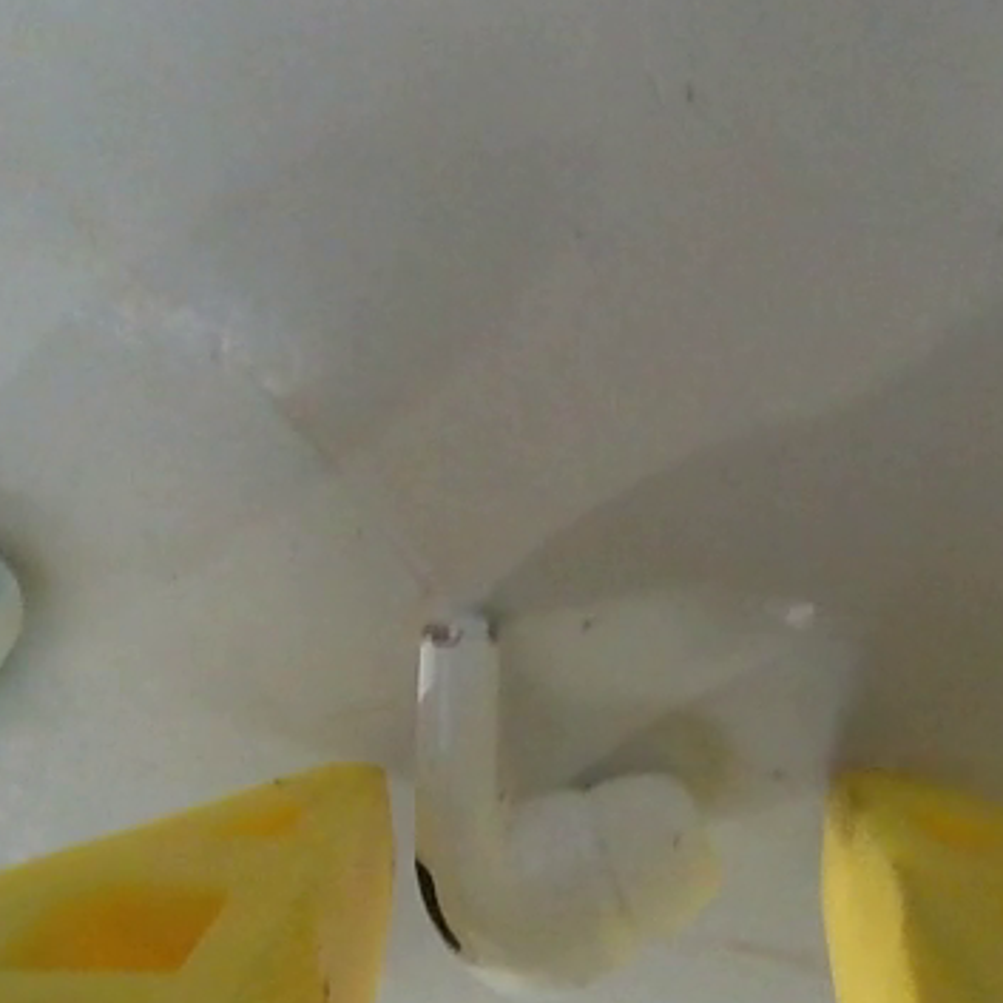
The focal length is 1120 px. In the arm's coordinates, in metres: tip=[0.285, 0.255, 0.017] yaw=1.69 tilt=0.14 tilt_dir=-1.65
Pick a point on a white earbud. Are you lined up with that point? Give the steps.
White earbud: pixel (555, 876)
Spot straight below the gripper: (607, 819)
Gap right in the picture ≈ -0.004 m
Gap up in the picture ≈ 0.001 m
Picture right, in the arm's axes = (cos(yaw), sin(yaw)) = (cos(1.69), sin(1.69)) = (-0.119, 0.993)
Picture up, in the arm's axes = (-sin(yaw), cos(yaw)) = (-0.993, -0.119)
Move = gap right × picture right + gap up × picture up = -0.004 × (-0.119, 0.993) + 0.001 × (-0.993, -0.119) = (-0.001, -0.004) m
Target = tip + move = (0.285, 0.255) + (-0.001, -0.004) = (0.284, 0.251) m
Distance to move = √((-0.001)² + (-0.004)²) = 0.004 m
Lined up (within 0.02 m)? 0.004 < 0.02, so yes
